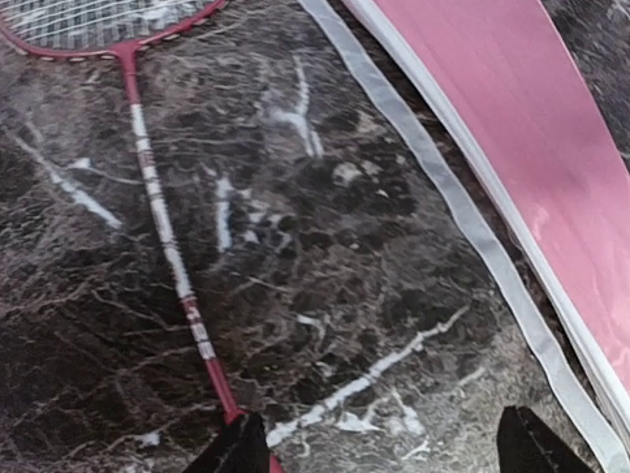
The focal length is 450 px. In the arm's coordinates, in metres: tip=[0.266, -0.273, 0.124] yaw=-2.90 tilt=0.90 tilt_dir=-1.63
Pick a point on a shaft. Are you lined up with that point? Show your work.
Shaft: pixel (164, 235)
Going straight down, the gripper lands at: (298, 409)
Error right in the picture ≈ -0.067 m
Error up in the picture ≈ 0.074 m
Picture right, in the arm's axes = (cos(yaw), sin(yaw)) = (cos(-2.90), sin(-2.90)) = (-0.971, -0.239)
Picture up, in the arm's axes = (-sin(yaw), cos(yaw)) = (0.239, -0.971)
Move = error right · picture right + error up · picture up = -0.067 · (-0.971, -0.239) + 0.074 · (0.239, -0.971) = (0.083, -0.056) m
Goal = tip + move = (0.266, -0.273) + (0.083, -0.056) = (0.349, -0.329) m
Distance to move = √(0.083² + (-0.056)²) = 0.100 m
Lined up (within 0.02 m)? 0.100 ≥ 0.02, so no
